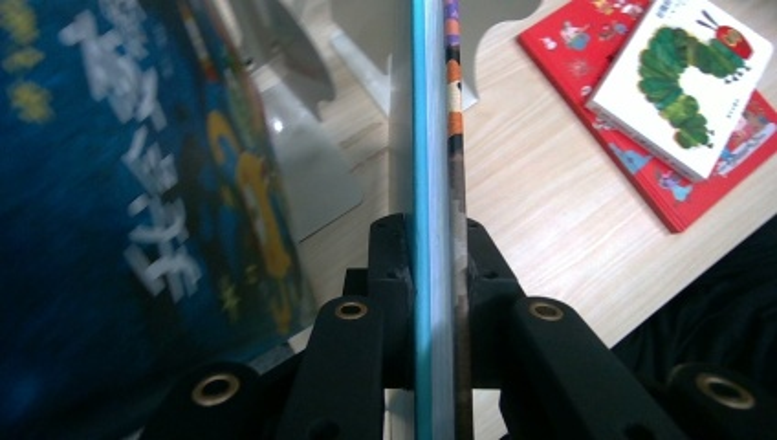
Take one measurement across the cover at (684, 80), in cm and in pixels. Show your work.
Real size ≈ 12.8 cm
Edges: (627, 43), (740, 116)
Size in pixels = √((740 - 627)² + (116 - 43)²) = 135 px
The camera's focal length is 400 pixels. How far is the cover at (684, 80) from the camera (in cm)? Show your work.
Distance = focal length · real size / size in pixels = 400 · 12.8 / 135 = 37.9 cm
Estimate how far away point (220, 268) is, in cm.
16.0
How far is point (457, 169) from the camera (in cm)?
8.1
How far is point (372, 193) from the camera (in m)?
0.361
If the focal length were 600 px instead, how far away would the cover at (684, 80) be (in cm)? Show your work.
Distance = focal length · real size / size in pixels = 600 · 12.8 / 135 = 56.9 cm
